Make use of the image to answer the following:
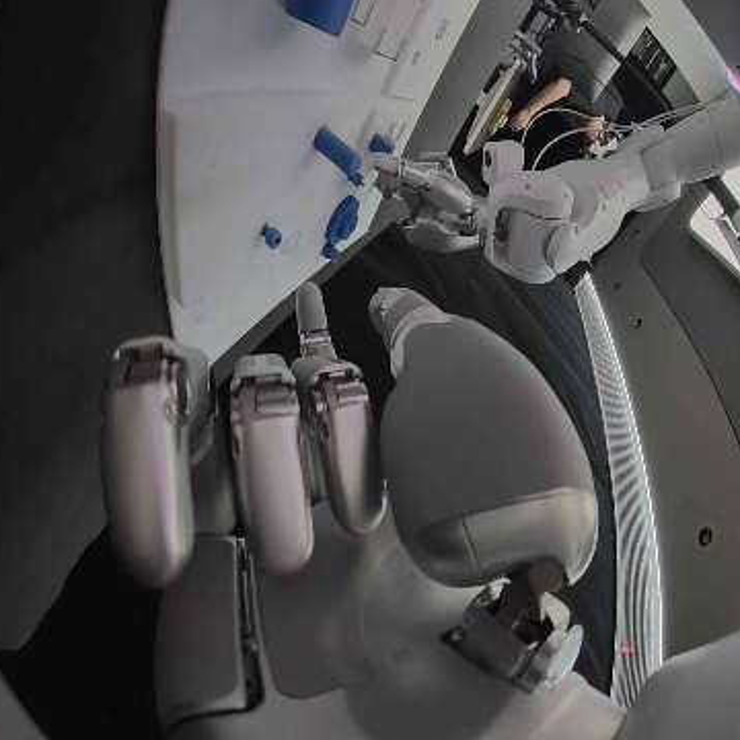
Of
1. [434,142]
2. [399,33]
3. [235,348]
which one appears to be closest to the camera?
[399,33]

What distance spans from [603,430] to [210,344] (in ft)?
6.871

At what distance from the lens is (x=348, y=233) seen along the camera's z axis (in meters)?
0.360

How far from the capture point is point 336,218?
32.2 cm

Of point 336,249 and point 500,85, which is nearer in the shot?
point 336,249

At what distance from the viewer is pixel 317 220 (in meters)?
0.297

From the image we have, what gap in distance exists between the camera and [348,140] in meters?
0.238

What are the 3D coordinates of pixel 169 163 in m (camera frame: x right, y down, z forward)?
(-0.098, -0.075, 0.097)

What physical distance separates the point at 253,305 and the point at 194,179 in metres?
0.177

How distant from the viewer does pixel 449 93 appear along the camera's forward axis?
0.389 meters

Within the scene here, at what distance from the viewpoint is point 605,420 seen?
147.2 centimetres

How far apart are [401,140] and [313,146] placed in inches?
9.05

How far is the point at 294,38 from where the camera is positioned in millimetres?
110

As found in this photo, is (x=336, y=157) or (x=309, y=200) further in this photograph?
(x=309, y=200)

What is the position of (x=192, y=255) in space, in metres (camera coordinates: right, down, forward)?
(-0.109, -0.052, 0.143)

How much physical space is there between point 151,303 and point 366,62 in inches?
8.97

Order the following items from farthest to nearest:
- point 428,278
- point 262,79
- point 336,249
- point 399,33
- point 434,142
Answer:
point 428,278, point 434,142, point 336,249, point 399,33, point 262,79

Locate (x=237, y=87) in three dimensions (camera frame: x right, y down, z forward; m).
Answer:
(-0.074, -0.118, 0.107)

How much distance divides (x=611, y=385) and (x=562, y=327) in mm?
528

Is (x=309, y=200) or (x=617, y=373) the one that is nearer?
(x=309, y=200)

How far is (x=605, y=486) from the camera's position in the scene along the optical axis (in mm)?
1151

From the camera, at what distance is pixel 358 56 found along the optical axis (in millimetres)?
161

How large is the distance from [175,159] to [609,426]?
217.8cm
